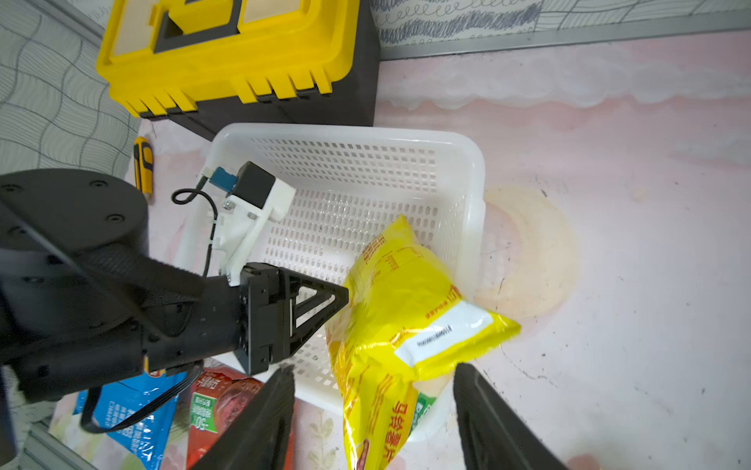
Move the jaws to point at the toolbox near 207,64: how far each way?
left by 18.7cm / up by 11.1cm

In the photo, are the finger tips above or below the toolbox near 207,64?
below

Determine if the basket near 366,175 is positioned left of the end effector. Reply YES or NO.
YES

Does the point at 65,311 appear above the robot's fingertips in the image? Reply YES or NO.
YES

